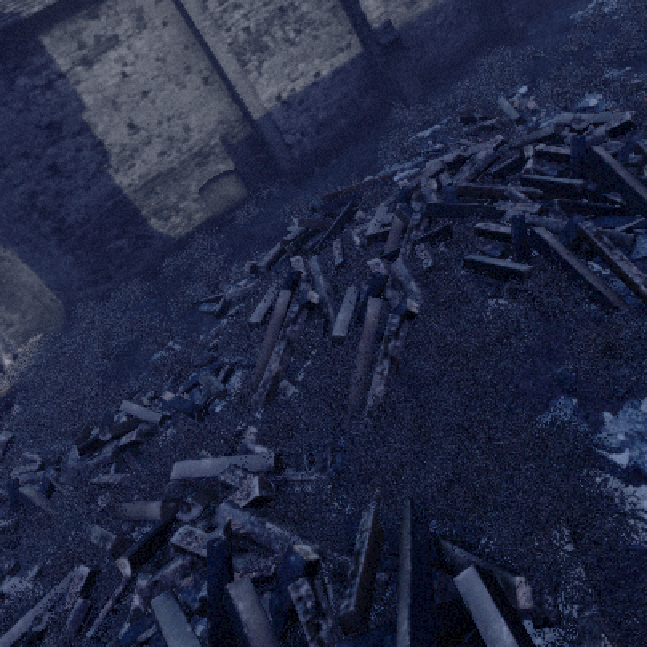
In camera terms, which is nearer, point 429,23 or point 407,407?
point 407,407

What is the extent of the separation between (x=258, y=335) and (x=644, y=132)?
695 cm

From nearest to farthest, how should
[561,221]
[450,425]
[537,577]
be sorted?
[537,577] < [450,425] < [561,221]

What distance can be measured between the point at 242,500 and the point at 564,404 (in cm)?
342

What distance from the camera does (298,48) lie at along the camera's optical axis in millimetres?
14128

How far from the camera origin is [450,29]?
50.8 ft

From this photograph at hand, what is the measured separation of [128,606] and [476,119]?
10759mm

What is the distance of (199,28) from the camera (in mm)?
13095

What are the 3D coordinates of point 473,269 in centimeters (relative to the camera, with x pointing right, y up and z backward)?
(210, 76, -695)

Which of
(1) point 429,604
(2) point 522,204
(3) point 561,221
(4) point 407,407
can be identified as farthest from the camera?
(2) point 522,204

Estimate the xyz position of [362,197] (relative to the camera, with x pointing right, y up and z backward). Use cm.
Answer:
(88, 276, -1088)

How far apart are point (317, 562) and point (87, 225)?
12659 mm

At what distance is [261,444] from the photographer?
6502 millimetres

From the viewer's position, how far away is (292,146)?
1508 centimetres

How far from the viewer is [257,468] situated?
6232mm

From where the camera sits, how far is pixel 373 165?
13355 millimetres

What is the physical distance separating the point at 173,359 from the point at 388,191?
5320 millimetres

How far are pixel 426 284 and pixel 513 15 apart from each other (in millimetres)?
12549

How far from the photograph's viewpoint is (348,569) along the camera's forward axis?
480cm

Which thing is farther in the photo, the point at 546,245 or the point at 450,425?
the point at 546,245

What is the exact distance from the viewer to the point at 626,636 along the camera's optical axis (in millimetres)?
3419

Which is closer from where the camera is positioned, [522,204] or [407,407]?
[407,407]

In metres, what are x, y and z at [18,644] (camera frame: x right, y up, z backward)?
(-3.29, -3.45, -6.34)
